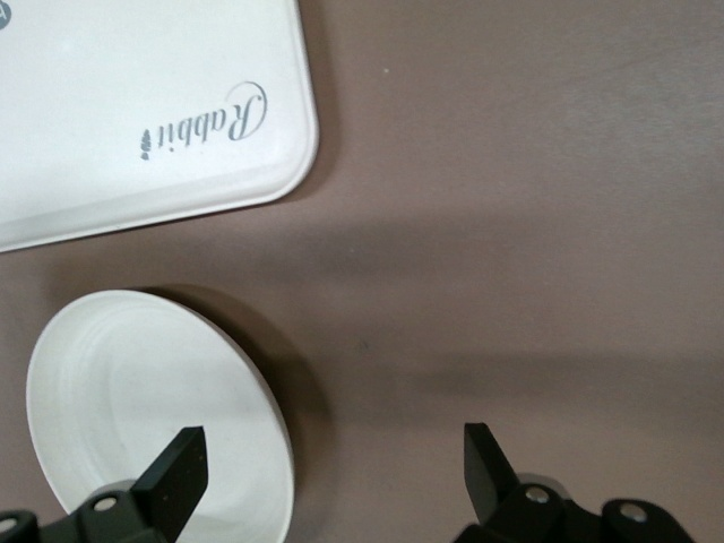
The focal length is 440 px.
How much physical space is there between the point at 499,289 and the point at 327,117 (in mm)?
119

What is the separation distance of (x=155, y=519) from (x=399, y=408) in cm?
14.4

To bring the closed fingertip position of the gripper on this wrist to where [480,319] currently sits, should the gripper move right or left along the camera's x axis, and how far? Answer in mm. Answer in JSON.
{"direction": "right", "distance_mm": 67}

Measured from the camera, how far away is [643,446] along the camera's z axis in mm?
201

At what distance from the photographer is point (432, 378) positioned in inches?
8.95

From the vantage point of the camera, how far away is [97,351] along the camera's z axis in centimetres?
29.3

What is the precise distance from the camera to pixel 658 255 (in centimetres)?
18.5

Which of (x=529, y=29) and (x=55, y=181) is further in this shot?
(x=55, y=181)

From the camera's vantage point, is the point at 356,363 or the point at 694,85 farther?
the point at 356,363

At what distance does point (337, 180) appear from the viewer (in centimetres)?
22.3

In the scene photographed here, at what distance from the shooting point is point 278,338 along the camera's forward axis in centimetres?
25.2

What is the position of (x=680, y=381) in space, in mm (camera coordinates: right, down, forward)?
(139, 48, 191)

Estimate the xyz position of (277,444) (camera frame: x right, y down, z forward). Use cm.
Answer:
(-5.1, 10.0, 25.5)

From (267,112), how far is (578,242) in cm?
16.4

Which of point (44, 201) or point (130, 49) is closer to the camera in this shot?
point (130, 49)

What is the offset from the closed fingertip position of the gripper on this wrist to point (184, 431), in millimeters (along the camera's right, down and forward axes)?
(-48, -8, -22)

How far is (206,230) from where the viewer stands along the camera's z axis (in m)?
0.254

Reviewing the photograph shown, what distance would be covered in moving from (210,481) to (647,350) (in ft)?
0.867

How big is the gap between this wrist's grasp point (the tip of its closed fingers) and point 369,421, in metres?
0.084

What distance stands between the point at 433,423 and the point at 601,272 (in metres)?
0.112

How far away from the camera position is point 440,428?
0.759 ft

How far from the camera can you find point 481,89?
0.636ft

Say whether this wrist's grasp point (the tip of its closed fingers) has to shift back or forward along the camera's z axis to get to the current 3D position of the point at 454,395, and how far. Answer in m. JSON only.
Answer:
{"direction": "forward", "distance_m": 0.062}

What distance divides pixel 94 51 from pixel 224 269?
0.147 m

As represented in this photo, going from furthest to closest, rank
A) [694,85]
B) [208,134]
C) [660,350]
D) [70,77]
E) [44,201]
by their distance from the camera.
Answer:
[44,201] → [70,77] → [208,134] → [660,350] → [694,85]

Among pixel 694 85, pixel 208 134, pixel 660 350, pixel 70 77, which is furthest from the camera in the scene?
pixel 70 77

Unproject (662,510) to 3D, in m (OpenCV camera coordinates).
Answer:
(0.065, 0.052, 0.095)
